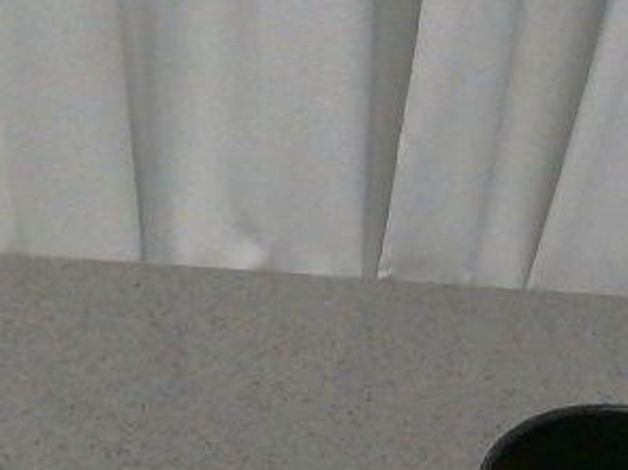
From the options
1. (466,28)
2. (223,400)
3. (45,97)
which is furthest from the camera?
(45,97)

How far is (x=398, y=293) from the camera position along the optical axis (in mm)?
699

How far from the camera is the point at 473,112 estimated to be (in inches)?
25.21

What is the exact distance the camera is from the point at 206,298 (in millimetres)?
676

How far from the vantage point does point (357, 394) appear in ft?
1.892

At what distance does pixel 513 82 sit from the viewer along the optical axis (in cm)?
64.8

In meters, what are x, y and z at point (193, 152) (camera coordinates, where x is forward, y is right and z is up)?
(0.688, -0.095, 0.063)

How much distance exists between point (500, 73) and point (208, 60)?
0.214 m

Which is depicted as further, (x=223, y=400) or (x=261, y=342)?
(x=261, y=342)

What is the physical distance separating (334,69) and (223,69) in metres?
0.083

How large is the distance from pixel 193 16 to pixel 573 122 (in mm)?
292

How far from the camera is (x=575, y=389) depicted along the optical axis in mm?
594

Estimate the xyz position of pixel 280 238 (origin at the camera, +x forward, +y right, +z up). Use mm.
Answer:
(705, -27, -4)

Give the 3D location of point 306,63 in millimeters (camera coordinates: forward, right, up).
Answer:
(635, -5, 122)

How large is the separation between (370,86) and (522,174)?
0.140 metres

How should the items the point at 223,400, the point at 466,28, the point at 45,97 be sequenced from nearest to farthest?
the point at 223,400, the point at 466,28, the point at 45,97

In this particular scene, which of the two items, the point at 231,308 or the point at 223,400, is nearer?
the point at 223,400

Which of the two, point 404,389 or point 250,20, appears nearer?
point 404,389

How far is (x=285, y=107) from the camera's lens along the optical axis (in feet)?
2.138

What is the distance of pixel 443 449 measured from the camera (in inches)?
20.78

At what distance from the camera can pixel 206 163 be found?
27.14 inches

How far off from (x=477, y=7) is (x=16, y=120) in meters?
0.353

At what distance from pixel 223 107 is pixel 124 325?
181mm
